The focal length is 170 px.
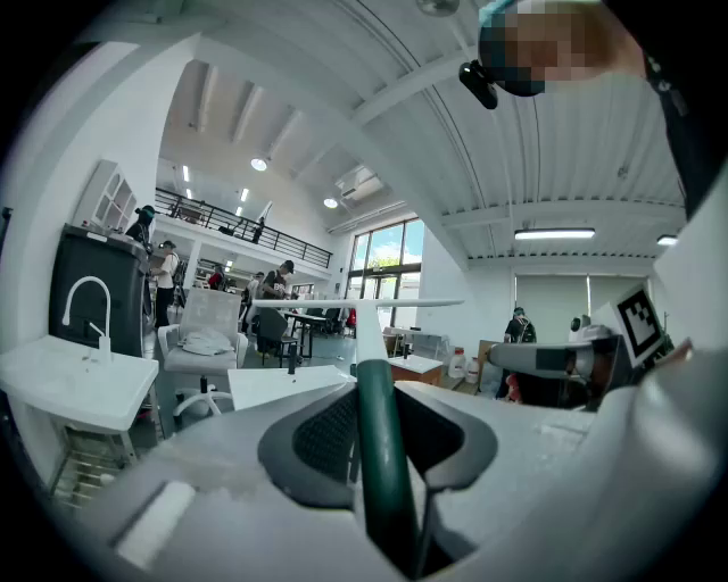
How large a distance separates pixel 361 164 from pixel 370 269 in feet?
11.55

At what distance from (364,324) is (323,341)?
4607 mm

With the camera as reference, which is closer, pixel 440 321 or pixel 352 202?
pixel 440 321

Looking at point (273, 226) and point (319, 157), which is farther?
point (273, 226)

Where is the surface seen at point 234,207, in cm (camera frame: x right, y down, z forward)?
(-470.0, -307.4, 478.1)

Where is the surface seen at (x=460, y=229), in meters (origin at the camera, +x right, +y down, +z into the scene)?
(1.576, -1.120, 2.633)

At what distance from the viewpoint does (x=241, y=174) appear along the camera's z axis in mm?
4416

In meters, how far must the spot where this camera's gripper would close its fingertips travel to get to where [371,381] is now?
0.02

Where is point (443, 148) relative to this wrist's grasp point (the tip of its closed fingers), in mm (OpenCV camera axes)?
(714, -1463, 1168)

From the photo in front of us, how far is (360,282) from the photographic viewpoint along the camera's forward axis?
638.1 cm

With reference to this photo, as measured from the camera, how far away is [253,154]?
4296 mm

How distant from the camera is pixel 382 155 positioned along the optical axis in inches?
50.83

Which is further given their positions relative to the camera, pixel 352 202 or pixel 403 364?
pixel 352 202

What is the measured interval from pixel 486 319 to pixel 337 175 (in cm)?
622.8

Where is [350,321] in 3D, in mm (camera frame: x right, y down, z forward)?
(-585, 925, 5798)

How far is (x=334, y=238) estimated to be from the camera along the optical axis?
7.37m

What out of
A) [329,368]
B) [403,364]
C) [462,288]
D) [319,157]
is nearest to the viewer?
[329,368]

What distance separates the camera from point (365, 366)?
98 mm

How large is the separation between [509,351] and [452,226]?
103.68 inches

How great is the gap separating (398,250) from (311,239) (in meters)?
3.67

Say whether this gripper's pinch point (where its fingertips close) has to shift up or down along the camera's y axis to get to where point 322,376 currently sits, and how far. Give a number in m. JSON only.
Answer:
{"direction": "down", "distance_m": 0.445}

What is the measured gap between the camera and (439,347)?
3284 millimetres

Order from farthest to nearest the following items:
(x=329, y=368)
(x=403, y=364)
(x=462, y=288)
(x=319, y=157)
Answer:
(x=319, y=157)
(x=462, y=288)
(x=403, y=364)
(x=329, y=368)

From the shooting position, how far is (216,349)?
34.71 inches

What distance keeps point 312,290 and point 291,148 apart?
5494mm

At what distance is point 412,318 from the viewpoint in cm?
480.6

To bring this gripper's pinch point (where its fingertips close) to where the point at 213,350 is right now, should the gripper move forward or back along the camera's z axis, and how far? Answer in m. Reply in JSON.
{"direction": "forward", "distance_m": 0.745}
